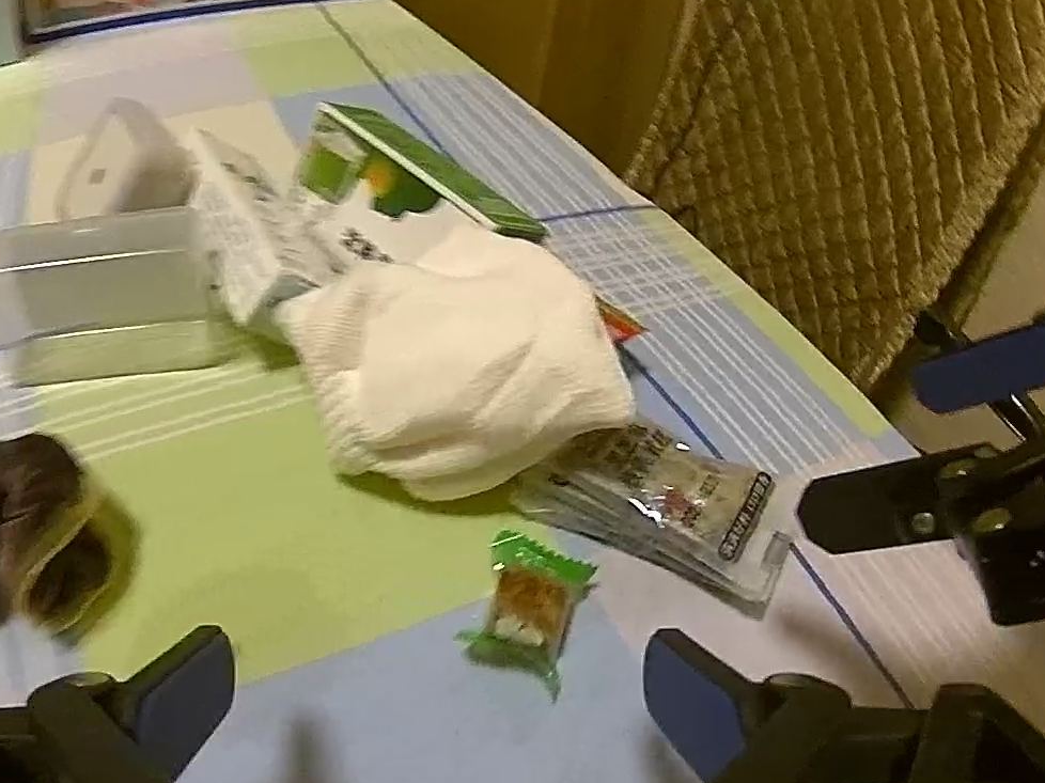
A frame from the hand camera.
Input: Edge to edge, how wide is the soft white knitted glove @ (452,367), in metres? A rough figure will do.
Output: 0.10 metres.
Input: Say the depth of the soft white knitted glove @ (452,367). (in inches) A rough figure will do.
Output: 10 inches.
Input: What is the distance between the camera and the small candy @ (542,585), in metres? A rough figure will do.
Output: 0.23 metres.
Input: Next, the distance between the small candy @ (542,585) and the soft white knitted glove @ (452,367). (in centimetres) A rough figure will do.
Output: 7 centimetres.
